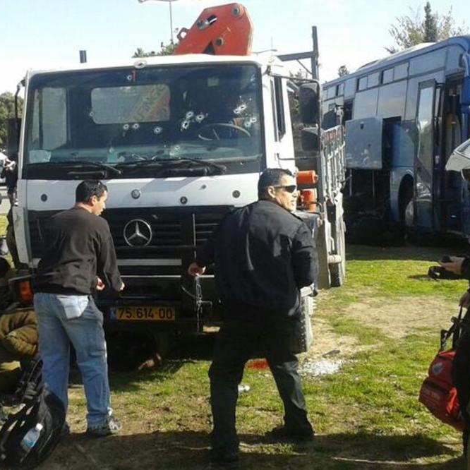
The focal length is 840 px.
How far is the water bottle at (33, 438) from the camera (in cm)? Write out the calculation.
Edge pixels: (42, 424), (22, 449)
Actual size ≈ 20.3 cm
Apparent size = √((42 − 22)² + (449 − 424)²) = 32 px
Distance from the camera = focal length × actual size / apparent size = 840 × 20.3 / 32 = 532.9 cm
